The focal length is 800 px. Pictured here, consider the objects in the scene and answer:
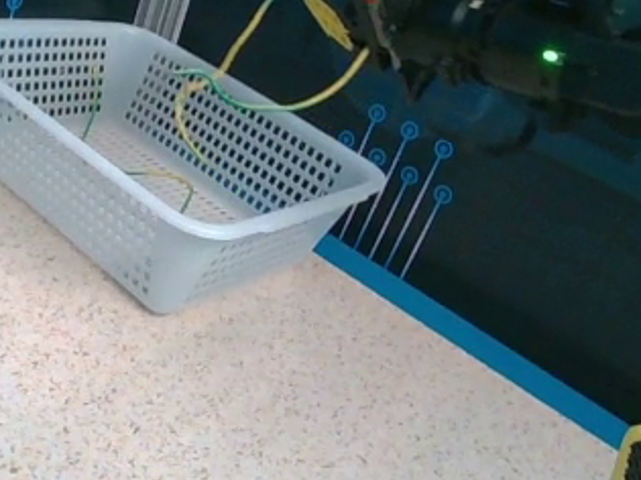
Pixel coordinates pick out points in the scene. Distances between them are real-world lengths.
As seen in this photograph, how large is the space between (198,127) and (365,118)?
0.539 feet

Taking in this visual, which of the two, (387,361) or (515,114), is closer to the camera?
(387,361)

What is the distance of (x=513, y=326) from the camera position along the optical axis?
0.752m

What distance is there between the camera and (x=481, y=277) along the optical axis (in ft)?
2.480

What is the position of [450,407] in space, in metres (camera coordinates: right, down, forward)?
(0.096, 0.125, 0.627)

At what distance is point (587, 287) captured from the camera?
28.07 inches

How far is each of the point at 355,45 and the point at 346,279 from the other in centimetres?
27.0

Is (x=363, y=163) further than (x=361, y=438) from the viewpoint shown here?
Yes

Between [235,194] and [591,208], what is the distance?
31.4cm

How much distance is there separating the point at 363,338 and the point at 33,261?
269 mm

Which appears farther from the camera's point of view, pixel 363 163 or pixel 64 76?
pixel 64 76

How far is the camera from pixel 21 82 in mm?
711

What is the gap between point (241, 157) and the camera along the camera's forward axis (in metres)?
0.759

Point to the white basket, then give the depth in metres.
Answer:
(90,198), 0.560 metres

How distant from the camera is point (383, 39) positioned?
494 millimetres

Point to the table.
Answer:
(176, 440)

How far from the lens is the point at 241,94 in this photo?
756 mm

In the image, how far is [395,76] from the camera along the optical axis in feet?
2.454

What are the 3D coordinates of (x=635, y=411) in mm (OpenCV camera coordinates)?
(262, 143, 718)
